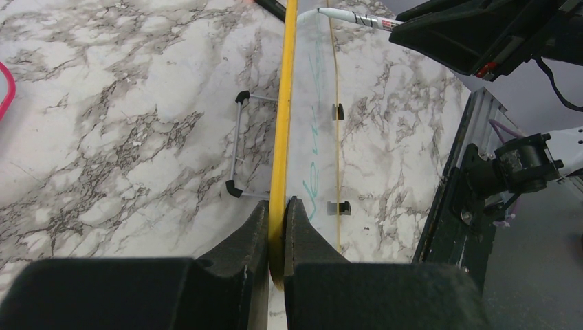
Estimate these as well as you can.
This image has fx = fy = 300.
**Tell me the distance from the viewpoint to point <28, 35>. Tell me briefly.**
Roughly 33.2 centimeters from the viewpoint.

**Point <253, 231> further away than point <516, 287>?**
no

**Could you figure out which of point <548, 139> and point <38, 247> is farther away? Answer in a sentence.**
That's point <548, 139>.

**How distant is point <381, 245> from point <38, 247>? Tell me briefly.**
40.7 centimeters

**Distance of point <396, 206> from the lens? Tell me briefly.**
48.5 centimeters.

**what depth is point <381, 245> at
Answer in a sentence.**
The camera is 44.4 centimeters from point <381, 245>.

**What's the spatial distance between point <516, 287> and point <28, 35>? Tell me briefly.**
Looks like 82.3 centimeters.

